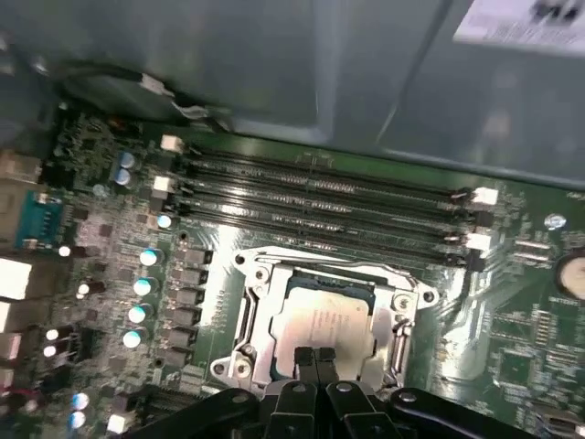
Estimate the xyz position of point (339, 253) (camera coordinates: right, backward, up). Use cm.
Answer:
(2.4, -17.8, -1.5)

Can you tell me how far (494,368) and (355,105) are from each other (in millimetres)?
139

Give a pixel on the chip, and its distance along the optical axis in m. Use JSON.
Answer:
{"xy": [322, 327], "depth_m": 0.171}

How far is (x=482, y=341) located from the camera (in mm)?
172

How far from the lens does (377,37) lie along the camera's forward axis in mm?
87

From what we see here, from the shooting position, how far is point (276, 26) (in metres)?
0.09

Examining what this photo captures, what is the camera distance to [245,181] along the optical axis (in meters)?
0.18

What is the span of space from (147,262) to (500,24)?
0.17 metres

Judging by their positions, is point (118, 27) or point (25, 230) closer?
point (118, 27)

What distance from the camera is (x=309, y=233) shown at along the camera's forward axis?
181 mm

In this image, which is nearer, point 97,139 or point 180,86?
point 180,86

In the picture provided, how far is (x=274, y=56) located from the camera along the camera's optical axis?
0.11 meters

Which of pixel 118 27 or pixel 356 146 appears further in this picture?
pixel 356 146

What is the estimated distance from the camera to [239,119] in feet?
0.58

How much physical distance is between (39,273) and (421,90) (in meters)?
0.18

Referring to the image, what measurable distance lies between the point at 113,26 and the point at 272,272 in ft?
0.39

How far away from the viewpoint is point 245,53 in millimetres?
110

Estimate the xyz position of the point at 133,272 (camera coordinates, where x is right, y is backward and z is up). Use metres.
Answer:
(-0.082, -0.189, -0.025)
